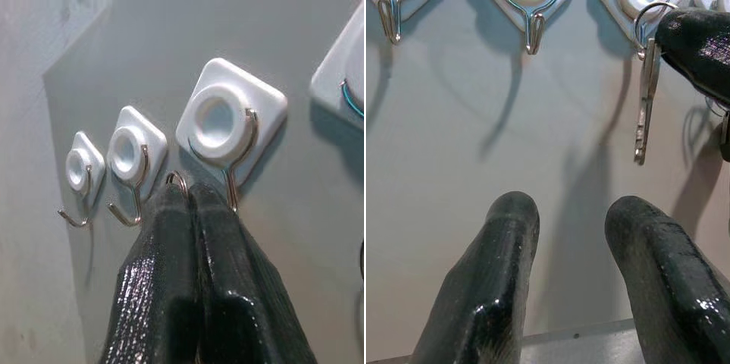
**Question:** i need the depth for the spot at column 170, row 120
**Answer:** About 14.8 cm.

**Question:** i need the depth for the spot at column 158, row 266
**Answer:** About 6.1 cm.

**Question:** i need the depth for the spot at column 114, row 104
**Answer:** About 18.1 cm.

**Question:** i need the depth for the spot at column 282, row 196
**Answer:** About 11.2 cm.

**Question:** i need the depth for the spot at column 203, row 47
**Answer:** About 13.1 cm.

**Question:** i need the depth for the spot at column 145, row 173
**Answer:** About 16.0 cm.

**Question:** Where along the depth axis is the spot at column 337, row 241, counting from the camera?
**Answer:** 9.9 cm from the camera.

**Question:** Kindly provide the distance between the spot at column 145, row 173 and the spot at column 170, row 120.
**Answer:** 3.1 cm or so.

